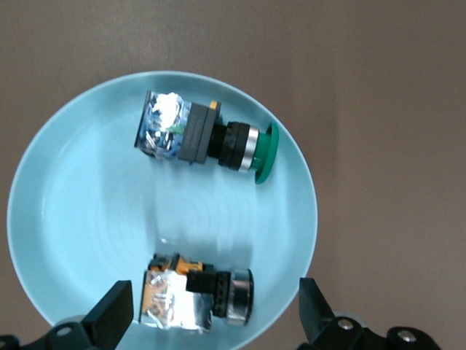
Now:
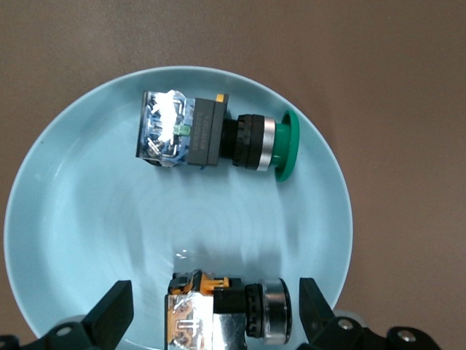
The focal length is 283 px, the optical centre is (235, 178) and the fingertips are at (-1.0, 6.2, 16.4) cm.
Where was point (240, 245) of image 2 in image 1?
[217, 236]
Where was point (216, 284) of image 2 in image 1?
[191, 267]
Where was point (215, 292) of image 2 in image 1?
[189, 274]
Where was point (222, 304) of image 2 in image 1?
[194, 284]
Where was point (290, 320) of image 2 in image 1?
[251, 305]
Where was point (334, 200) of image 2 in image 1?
[304, 206]
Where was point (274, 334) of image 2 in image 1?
[235, 315]
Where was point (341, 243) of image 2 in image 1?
[305, 245]
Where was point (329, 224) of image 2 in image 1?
[297, 227]
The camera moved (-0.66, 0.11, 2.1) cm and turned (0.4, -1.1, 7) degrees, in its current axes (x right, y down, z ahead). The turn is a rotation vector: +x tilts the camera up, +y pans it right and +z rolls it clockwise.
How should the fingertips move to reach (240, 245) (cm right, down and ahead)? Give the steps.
In image 1: (217, 236)
Lens distortion: small
Corrected for the turn = (217, 236) rotated by (-0.4, 1.1, -7) degrees = (230, 239)
Parallax in x = 230 - 240 = -10 px
Pixels from centre = 230 - 235 = -5 px
Depth = (focal length · move right - pixels from centre · move ahead) / parallax = (283 · (-0.66) - (-5) · 2.1) / (-10) = (-186.78 - (-10.5)) / (-10) = -176.28 / (-10) = 17.6 cm
Right of the camera = (x - centre x) · depth / focal length = (240 - 235) · 17.6 / 283 = 0.3 cm
Down from the camera = (y - centre y) · depth / focal length = (245 - 178) · 17.6 / 283 = 4.2 cm
From the fingertips = (right, down, depth) - fingertips = (0.3, 4.2, 17.6) - (-1.0, 6.2, 16.4) = (1.3, -2.0, 1.2) cm
Between the fingers? no
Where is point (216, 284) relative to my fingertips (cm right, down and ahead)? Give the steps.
In image 1: (191, 267)
Lens distortion: small
Corrected for the turn = (191, 267) rotated by (-0.4, 1.1, -7) degrees = (208, 273)
Parallax in y = 273 - 284 = -11 px
Pixels from centre = 273 - 178 = 95 px
Depth = (focal length · move down - pixels from centre · move ahead) / parallax = (283 · 0.11 - 95 · 2.1) / (-11) = (31.13 - 199.5) / (-11) = -168.37 / (-11) = 15.3 cm
Right of the camera = (x - centre x) · depth / focal length = (216 - 235) · 15.3 / 283 = -1.0 cm
Down from the camera = (y - centre y) · depth / focal length = (284 - 178) · 15.3 / 283 = 5.7 cm
From the fingertips = (right, down, depth) - fingertips = (-1.0, 5.7, 15.3) - (-1.0, 6.2, 16.4) = (0.0, -0.5, -1.1) cm
Between the fingers? yes
